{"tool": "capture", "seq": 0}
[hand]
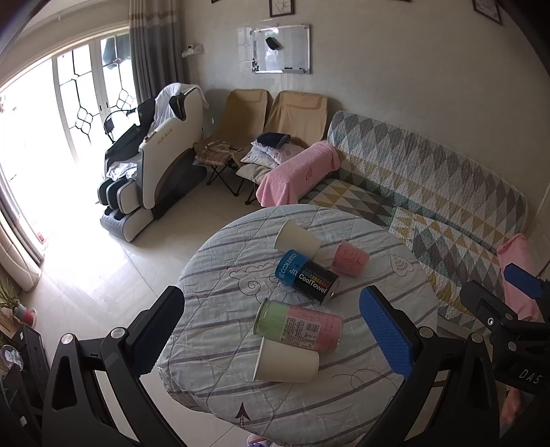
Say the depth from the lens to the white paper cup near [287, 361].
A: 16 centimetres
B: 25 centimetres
B
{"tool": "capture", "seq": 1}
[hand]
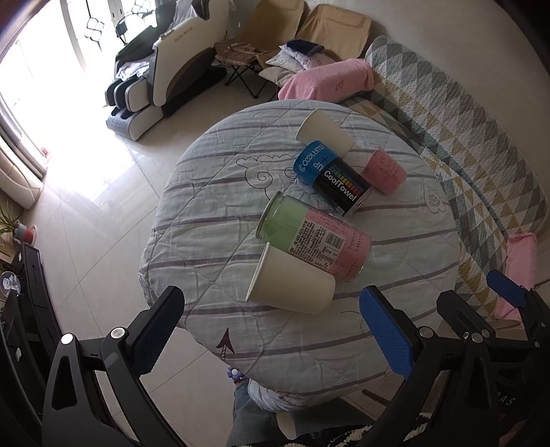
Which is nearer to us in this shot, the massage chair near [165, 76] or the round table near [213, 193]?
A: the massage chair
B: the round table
B
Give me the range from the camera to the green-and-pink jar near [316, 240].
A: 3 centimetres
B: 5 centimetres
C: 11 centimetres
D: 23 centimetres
D
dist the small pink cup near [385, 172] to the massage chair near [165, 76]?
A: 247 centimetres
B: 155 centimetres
B
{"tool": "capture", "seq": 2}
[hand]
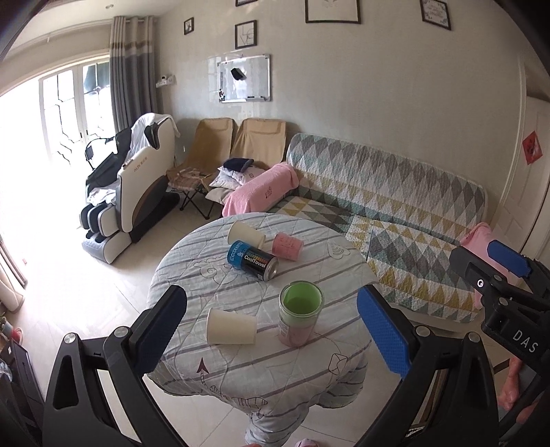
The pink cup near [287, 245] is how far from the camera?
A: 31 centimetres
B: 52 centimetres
B
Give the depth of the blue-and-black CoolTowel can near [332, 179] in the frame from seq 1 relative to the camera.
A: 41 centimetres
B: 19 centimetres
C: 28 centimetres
C
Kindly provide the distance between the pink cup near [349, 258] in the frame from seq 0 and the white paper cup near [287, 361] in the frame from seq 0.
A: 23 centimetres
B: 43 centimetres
A
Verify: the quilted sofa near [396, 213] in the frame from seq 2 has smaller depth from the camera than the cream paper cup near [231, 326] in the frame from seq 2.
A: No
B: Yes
A
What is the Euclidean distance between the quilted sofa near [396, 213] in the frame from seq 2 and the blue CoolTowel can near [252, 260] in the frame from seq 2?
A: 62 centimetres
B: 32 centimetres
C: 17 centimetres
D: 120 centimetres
D
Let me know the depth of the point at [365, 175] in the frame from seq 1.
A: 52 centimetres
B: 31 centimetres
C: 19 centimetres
B
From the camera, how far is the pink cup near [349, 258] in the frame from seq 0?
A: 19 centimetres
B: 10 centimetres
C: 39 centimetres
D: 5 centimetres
C
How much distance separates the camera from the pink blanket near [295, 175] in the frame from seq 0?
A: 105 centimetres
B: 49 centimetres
A
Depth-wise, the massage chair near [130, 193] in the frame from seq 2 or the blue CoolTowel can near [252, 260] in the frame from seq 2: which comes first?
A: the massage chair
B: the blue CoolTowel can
B
